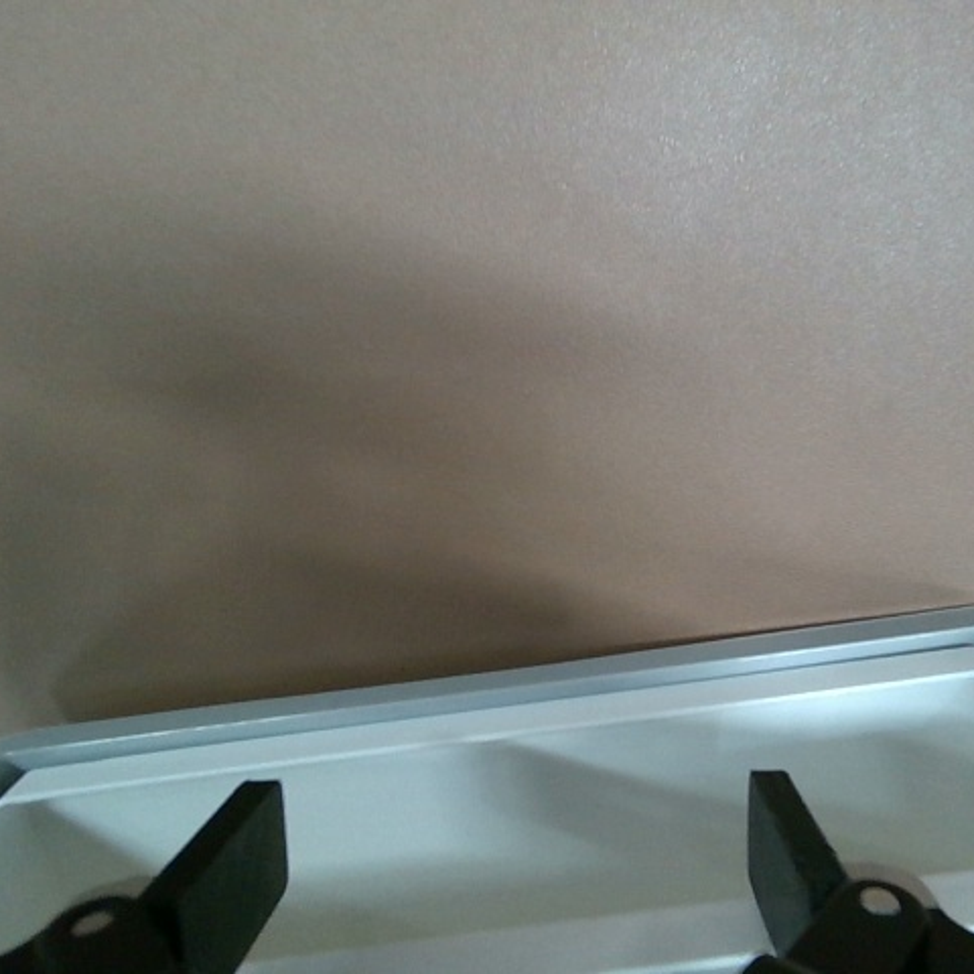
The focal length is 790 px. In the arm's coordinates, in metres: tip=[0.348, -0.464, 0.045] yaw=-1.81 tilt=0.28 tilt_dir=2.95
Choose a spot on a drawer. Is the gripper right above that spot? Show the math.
Drawer: at (528, 753)
Going straight down, the gripper lands at: (523, 793)
Error right in the image ≈ 0.000 m
Error up in the image ≈ -0.008 m (measured parallel to the ground, though from here the point appears above the landing spot)
Image right, in the arm's axes = (cos(yaw), sin(yaw)) = (cos(-1.81), sin(-1.81)) = (-0.237, -0.972)
Image up, in the arm's axes = (-sin(yaw), cos(yaw)) = (0.972, -0.237)
Move = error right * image right + error up * image up = 0.000 * (-0.237, -0.972) + (-0.008) * (0.972, -0.237) = (-0.008, 0.002) m
Target = tip + move = (0.348, -0.464) + (-0.008, 0.002) = (0.340, -0.462) m
Length of the move = sqrt((-0.008)^2 + 0.002^2) = 0.008 m
Lined up (within 0.02 m)? 0.008 < 0.02, so yes
